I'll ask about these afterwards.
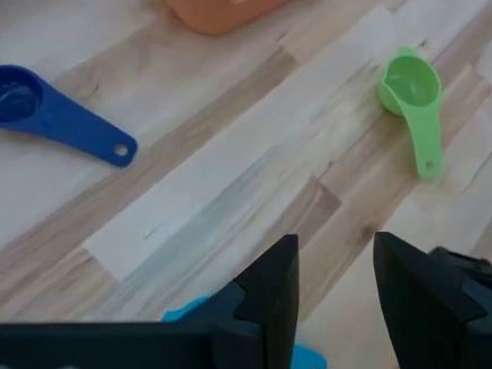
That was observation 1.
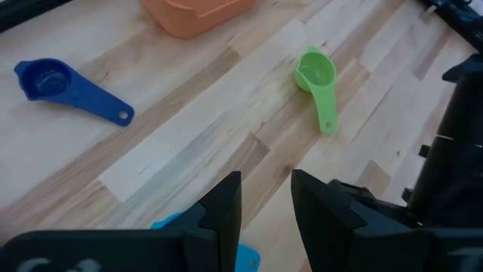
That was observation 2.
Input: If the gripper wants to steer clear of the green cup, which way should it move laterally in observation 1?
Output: left
